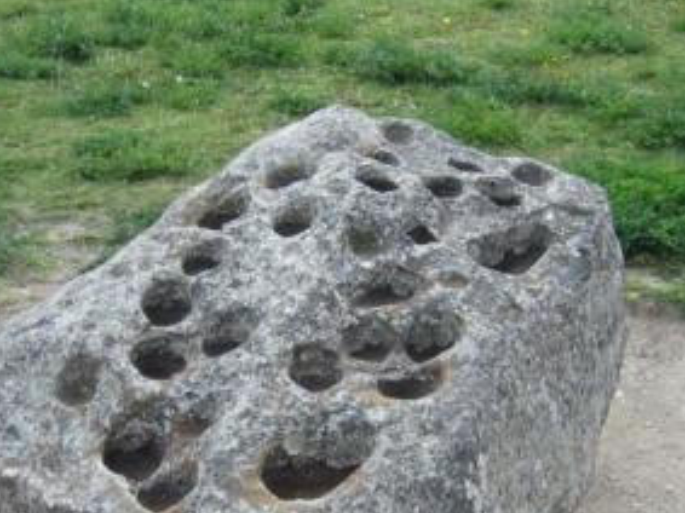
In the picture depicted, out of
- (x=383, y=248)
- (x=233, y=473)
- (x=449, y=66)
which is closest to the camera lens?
(x=233, y=473)

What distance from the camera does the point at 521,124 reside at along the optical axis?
354 inches

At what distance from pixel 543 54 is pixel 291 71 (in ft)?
6.20

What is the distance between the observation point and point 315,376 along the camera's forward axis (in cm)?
397

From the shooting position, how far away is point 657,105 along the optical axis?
9.03 meters

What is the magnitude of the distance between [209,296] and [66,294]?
19.5 inches

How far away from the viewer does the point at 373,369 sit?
3936 millimetres

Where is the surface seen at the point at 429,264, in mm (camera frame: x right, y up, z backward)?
(275, -28, -4277)

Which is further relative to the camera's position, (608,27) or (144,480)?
(608,27)

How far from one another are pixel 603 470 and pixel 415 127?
5.31 feet

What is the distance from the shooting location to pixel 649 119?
880cm

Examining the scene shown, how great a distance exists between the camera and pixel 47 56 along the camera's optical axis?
10.7 meters

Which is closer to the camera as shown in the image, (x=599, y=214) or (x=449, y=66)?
(x=599, y=214)

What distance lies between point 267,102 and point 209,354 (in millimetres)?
5602

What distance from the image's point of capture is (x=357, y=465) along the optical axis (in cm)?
367

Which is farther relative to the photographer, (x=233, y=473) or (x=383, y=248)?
(x=383, y=248)

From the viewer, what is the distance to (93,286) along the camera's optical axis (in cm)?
426

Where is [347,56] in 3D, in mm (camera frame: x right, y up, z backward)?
(33, 1509, -10256)

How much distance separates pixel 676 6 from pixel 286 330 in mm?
8425

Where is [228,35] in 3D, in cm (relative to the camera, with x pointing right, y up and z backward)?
(-92, 179, -1090)

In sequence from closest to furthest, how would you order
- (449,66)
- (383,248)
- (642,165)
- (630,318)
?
(383,248), (630,318), (642,165), (449,66)

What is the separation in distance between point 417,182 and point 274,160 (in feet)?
1.75

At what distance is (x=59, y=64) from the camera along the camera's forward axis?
10.5 metres
